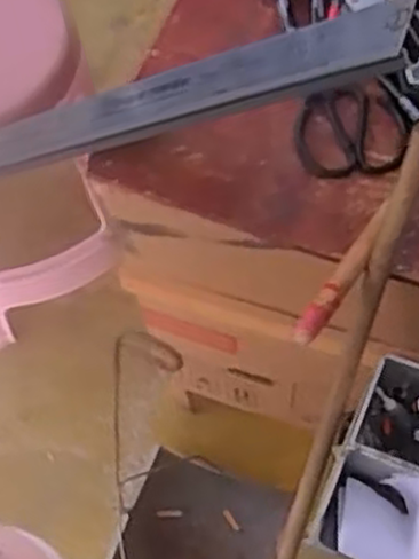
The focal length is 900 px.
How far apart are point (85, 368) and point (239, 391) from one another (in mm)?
342

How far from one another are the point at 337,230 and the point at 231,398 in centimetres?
53.9

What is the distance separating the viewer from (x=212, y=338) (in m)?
1.161

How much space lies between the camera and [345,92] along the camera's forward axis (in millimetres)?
920

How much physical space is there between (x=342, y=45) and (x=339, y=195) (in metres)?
0.193

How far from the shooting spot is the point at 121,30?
191.6cm

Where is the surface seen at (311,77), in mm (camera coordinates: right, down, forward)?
(79, -155, 710)

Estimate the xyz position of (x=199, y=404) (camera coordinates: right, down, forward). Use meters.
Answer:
(-0.016, 0.211, 1.489)

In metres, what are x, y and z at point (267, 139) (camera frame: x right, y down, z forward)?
(0.057, -0.136, 0.893)

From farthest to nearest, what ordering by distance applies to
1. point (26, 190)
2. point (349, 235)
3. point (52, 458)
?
point (26, 190), point (52, 458), point (349, 235)

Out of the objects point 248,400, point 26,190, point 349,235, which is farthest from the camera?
point 26,190

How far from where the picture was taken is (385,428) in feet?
2.924

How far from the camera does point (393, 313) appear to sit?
92.8cm

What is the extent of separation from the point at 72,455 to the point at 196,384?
27.4cm

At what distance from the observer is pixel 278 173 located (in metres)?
0.878

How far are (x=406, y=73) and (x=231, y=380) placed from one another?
1.798 ft

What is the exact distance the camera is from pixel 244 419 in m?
1.486

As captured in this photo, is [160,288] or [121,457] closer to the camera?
[160,288]

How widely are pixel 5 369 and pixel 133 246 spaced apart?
2.066ft

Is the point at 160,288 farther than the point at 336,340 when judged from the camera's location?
Yes

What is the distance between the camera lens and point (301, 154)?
88.1 centimetres

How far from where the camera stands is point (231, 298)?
3.371ft
